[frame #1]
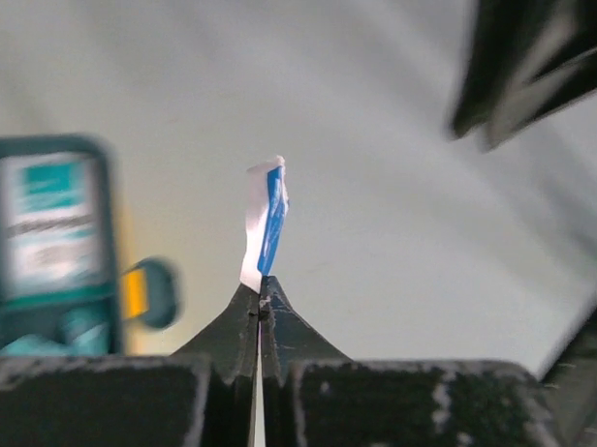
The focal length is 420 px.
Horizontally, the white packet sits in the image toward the left.
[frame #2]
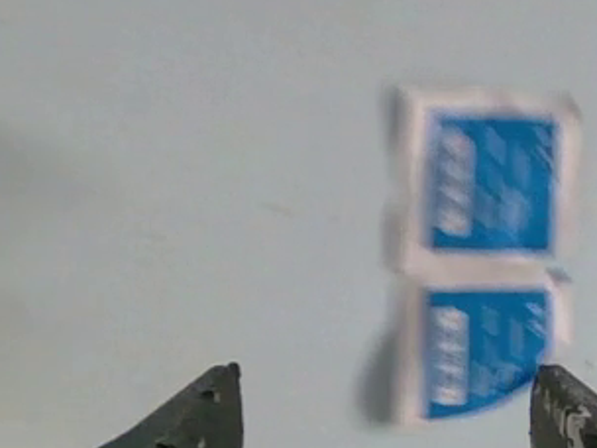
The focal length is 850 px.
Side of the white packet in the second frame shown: right.
